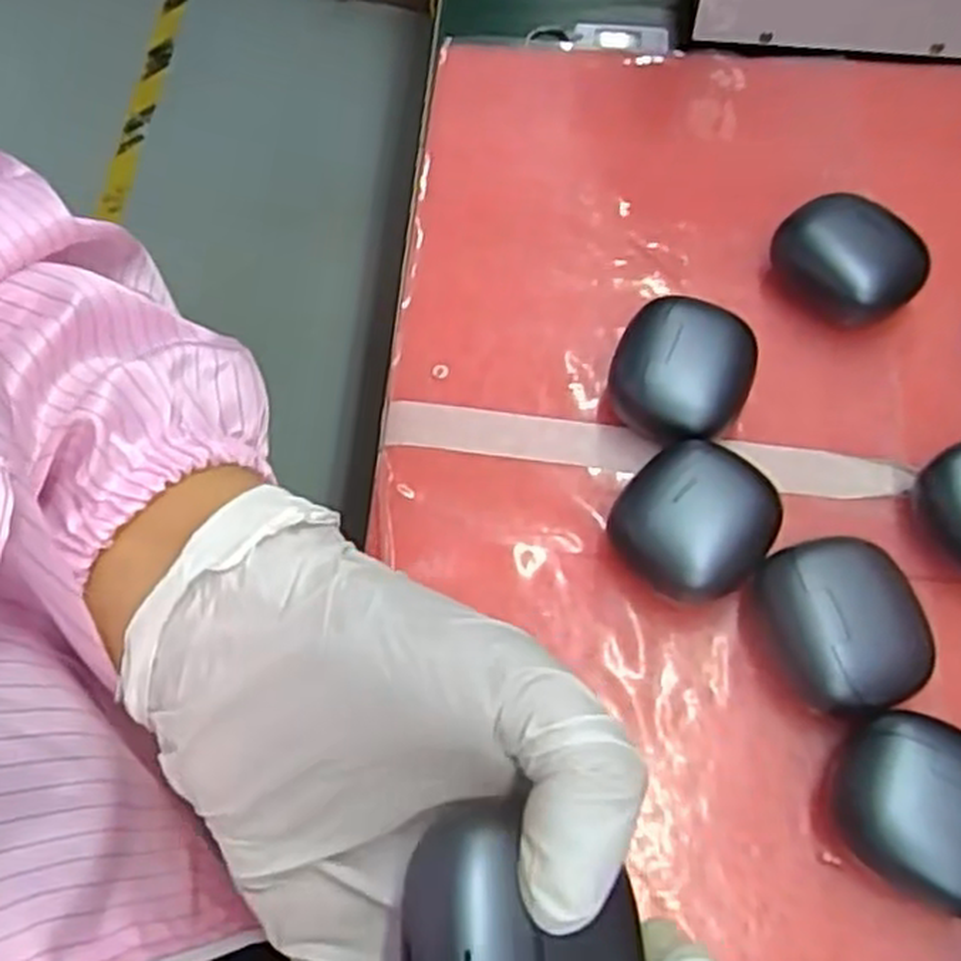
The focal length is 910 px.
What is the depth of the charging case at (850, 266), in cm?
36.4
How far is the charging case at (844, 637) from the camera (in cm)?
29.9
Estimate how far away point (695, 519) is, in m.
0.301
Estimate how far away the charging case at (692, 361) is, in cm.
34.4
